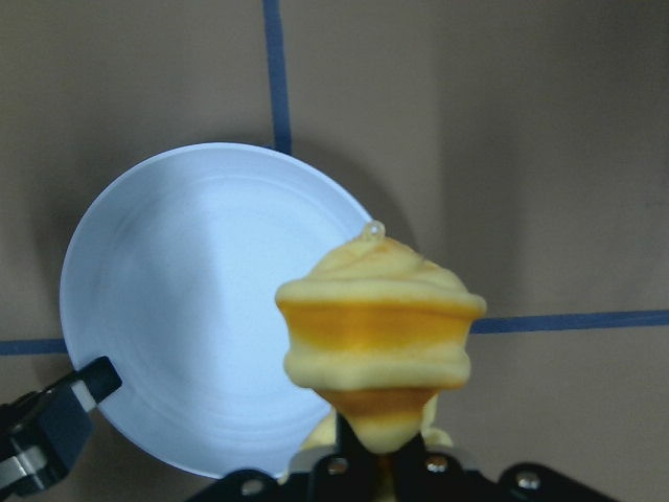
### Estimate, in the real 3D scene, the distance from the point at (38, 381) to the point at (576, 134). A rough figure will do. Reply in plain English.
About 0.37 meters.

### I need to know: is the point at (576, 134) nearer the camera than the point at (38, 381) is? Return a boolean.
true

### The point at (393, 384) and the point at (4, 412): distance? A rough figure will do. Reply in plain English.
Close to 0.21 meters.

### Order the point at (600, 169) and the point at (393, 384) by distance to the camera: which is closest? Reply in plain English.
That would be the point at (393, 384).

